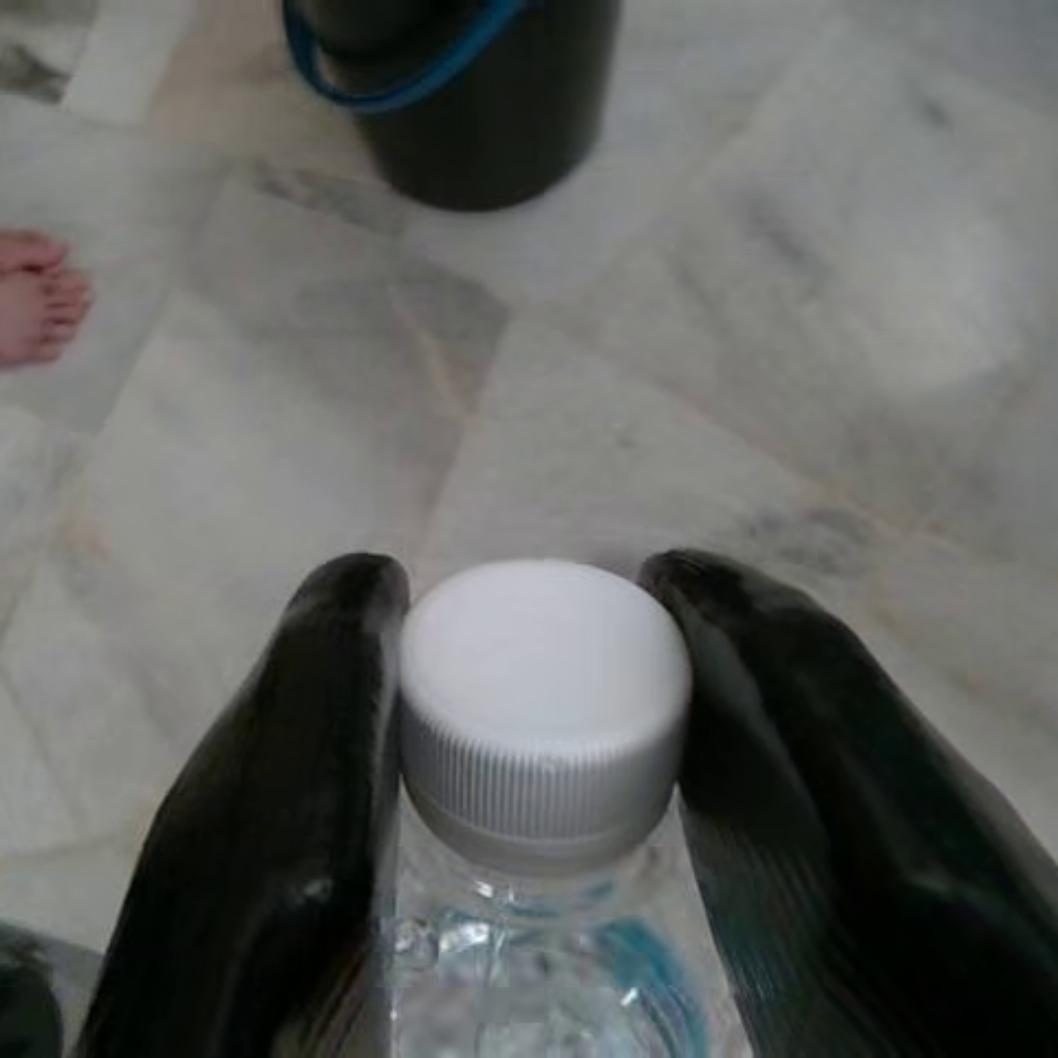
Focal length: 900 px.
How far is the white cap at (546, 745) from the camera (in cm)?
8.5
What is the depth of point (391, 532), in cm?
75.3
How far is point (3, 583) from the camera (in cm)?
81.9
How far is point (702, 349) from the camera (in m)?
0.738
